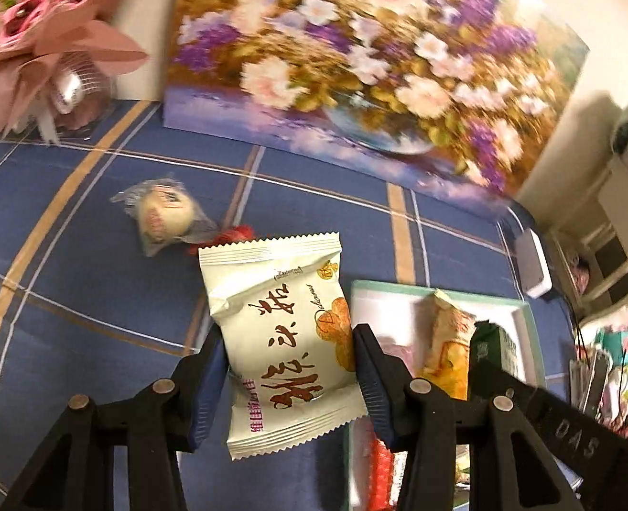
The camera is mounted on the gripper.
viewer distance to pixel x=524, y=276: 40.8 cm
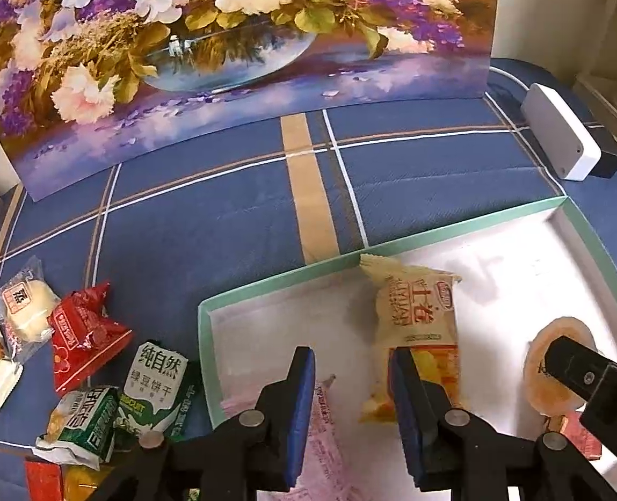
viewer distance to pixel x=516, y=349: 18.2 cm
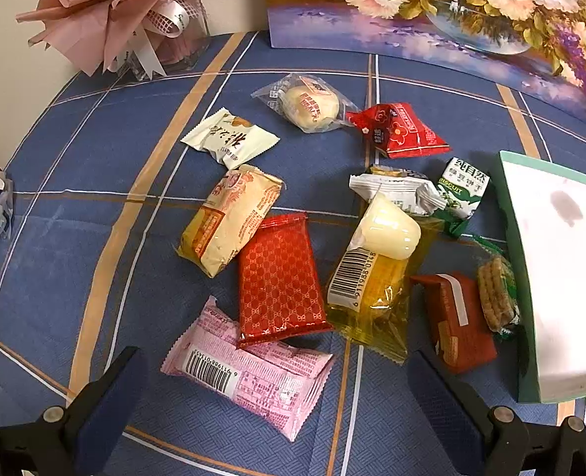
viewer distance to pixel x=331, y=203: 26.4 cm
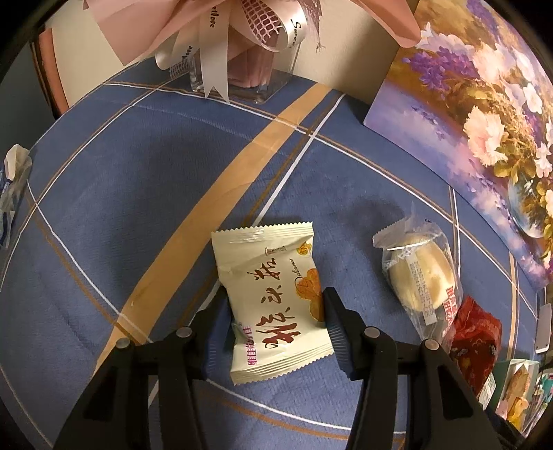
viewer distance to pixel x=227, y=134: 18.2 cm
